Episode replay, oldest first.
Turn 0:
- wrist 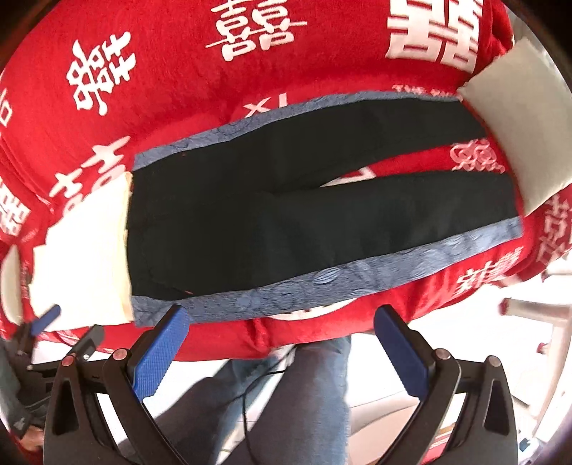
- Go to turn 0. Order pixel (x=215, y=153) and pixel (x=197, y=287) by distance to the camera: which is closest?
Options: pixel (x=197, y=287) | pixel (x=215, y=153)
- pixel (x=197, y=287)
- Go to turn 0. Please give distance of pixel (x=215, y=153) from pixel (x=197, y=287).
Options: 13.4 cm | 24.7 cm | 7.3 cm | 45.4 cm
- 24.7 cm
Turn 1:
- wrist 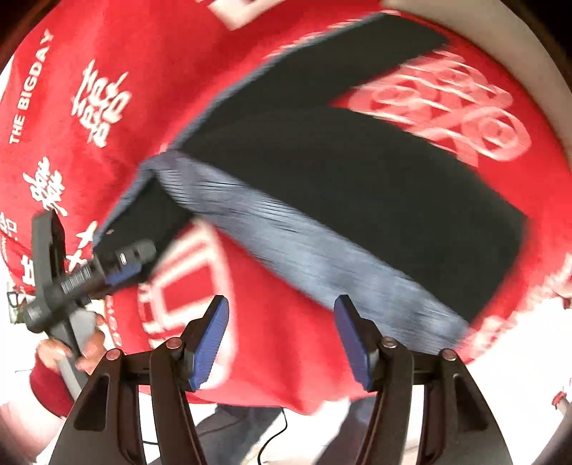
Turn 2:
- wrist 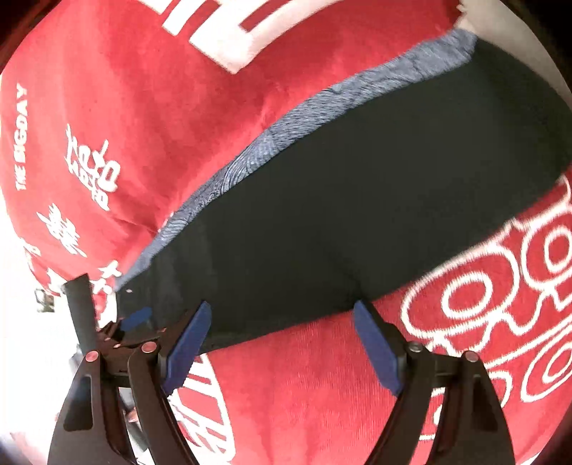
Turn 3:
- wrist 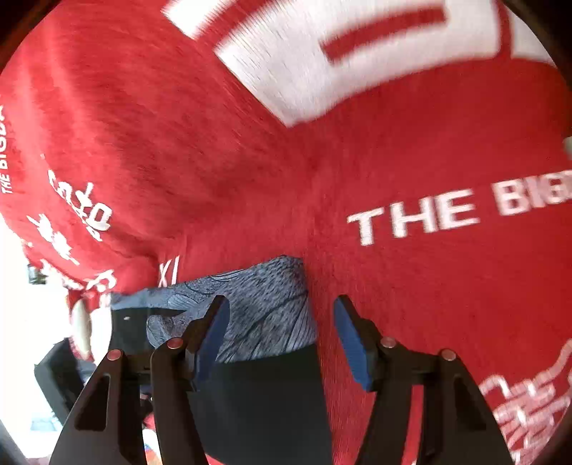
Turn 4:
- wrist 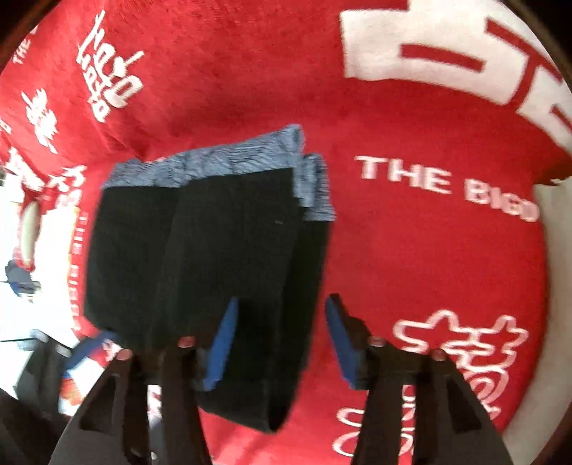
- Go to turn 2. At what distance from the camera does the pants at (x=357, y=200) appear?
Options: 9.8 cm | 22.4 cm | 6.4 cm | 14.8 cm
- 14.8 cm
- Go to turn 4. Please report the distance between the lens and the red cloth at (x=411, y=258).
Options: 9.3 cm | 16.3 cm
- 16.3 cm
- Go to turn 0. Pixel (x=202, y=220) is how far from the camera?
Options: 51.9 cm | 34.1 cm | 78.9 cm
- 34.1 cm
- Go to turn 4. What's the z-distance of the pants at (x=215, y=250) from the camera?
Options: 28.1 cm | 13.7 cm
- 13.7 cm
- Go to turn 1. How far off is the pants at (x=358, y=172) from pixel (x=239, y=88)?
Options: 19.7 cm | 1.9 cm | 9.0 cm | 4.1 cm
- 19.7 cm
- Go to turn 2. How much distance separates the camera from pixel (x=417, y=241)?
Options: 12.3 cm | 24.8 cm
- 12.3 cm
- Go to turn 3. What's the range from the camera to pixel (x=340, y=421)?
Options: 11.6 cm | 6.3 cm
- 11.6 cm
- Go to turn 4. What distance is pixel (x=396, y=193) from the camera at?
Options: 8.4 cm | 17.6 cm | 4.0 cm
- 17.6 cm
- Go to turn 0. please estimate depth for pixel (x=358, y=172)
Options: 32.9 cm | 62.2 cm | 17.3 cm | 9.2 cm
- 32.9 cm
